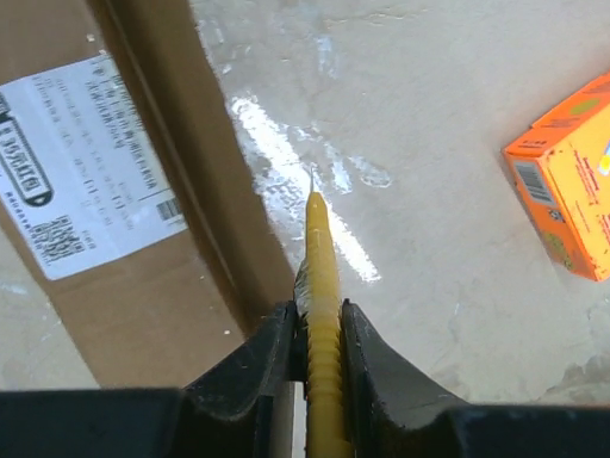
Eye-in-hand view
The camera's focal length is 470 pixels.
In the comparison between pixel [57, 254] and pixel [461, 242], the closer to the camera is pixel [57, 254].
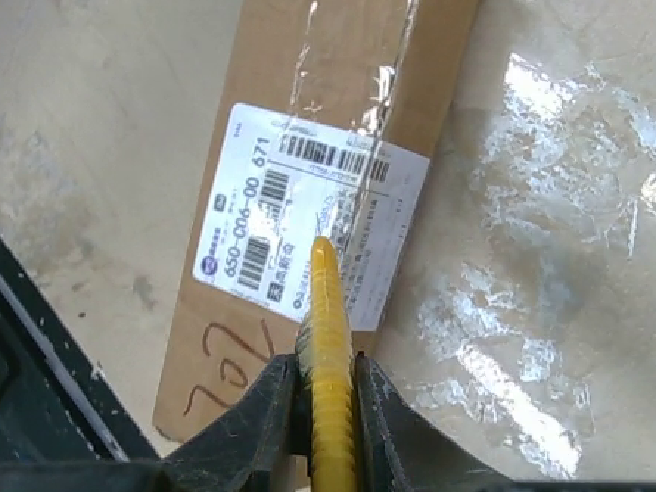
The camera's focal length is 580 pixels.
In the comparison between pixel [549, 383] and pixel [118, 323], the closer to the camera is pixel [549, 383].
